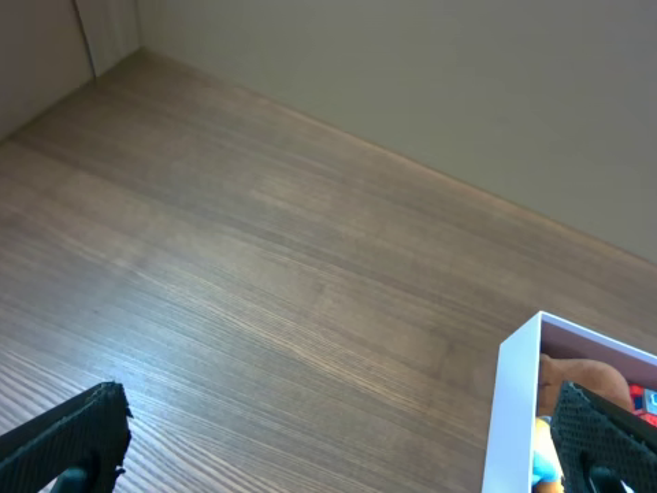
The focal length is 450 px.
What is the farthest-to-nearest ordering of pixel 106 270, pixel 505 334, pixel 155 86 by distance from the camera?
pixel 155 86, pixel 505 334, pixel 106 270

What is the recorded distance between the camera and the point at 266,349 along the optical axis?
1.585 ft

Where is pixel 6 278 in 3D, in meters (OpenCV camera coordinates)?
(-0.346, 0.035, 0.484)

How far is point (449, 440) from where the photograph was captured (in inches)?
17.95

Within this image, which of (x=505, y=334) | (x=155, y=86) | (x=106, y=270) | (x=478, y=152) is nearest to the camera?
(x=106, y=270)

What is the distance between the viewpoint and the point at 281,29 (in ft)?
2.08

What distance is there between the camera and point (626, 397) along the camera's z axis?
0.42 metres

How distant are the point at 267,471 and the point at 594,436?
39.3 cm

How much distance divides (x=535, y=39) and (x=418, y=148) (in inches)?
8.86

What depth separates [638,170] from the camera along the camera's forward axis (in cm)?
57.6

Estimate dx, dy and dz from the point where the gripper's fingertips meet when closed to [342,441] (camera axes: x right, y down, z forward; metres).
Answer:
(0.012, 0.160, 0.345)

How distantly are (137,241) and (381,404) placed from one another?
339 millimetres

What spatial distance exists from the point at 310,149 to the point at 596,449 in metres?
0.64

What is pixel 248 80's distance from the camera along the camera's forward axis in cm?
72.5

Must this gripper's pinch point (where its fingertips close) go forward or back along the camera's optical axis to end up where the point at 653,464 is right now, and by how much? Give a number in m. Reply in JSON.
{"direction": "back", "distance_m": 0.032}

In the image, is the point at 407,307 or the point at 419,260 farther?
the point at 419,260

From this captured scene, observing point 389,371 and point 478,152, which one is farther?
point 478,152

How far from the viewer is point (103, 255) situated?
1.699 feet

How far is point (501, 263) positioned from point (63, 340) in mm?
536

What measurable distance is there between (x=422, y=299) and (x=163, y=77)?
54.0 cm

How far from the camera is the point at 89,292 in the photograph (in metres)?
0.49

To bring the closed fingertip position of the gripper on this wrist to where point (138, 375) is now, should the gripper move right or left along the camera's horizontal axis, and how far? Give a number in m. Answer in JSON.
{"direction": "left", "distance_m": 0.190}

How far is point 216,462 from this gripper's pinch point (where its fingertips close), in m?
0.37

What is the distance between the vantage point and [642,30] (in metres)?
0.46

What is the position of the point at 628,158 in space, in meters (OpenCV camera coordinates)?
(0.397, -0.117, 0.569)

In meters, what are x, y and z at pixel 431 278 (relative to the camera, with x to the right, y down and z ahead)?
(0.135, 0.042, 0.576)
